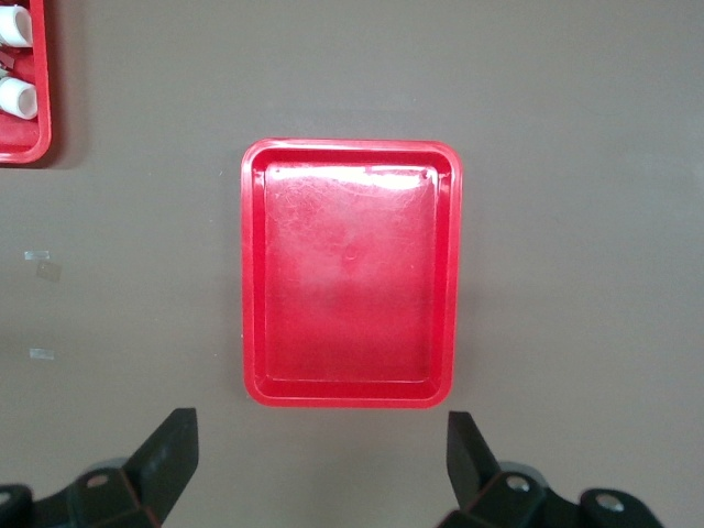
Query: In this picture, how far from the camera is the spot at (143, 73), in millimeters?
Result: Around 519 millimeters.
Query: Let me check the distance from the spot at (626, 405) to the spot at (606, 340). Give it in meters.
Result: Around 0.098 meters.
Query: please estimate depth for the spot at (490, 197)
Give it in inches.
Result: Around 21.3 inches.
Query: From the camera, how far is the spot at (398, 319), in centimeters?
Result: Around 55.7 centimeters.
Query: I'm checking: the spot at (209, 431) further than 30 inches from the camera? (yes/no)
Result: No.
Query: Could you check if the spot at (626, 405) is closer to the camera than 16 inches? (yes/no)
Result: No.
